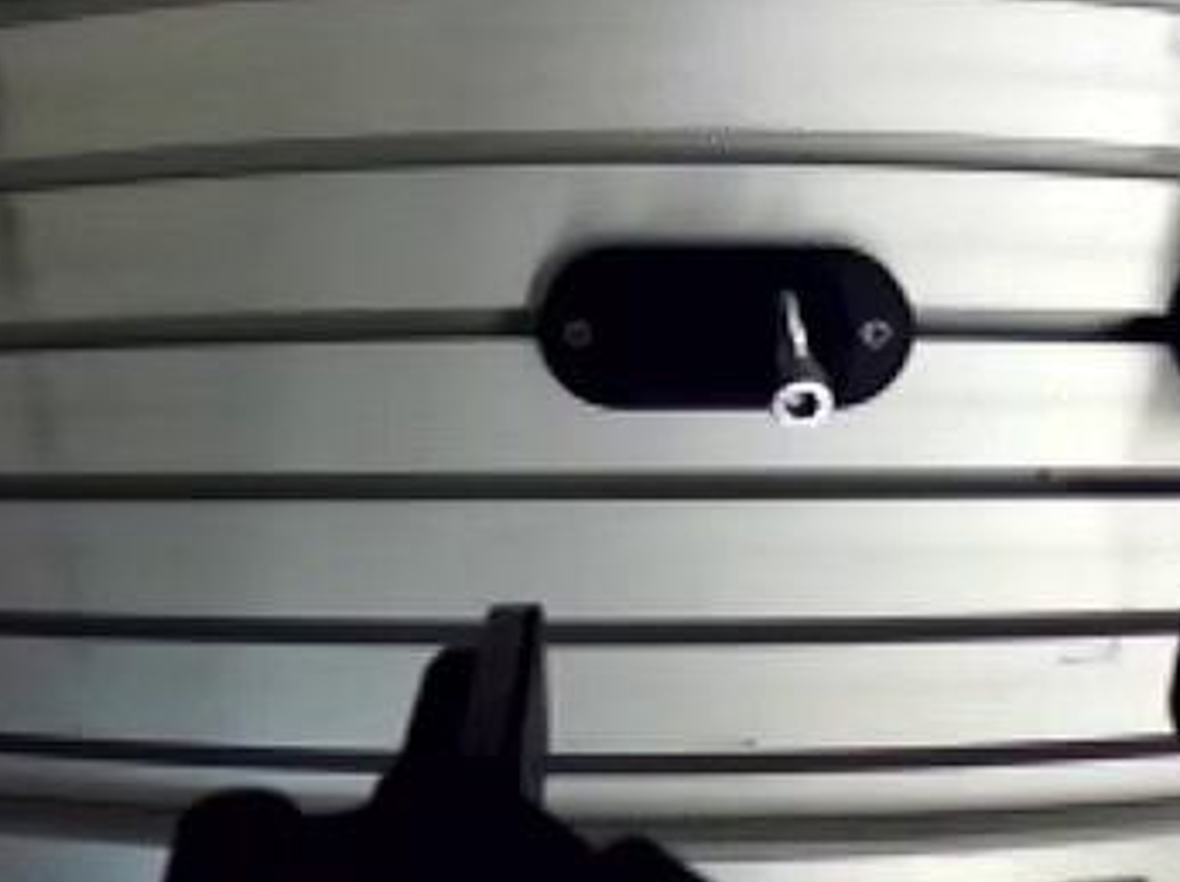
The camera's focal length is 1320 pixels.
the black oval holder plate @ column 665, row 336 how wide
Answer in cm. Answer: It measures about 4.5 centimetres.
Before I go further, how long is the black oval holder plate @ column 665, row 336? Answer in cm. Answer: 10.3 centimetres.
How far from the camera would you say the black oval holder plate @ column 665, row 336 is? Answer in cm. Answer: About 35.4 centimetres from the camera.
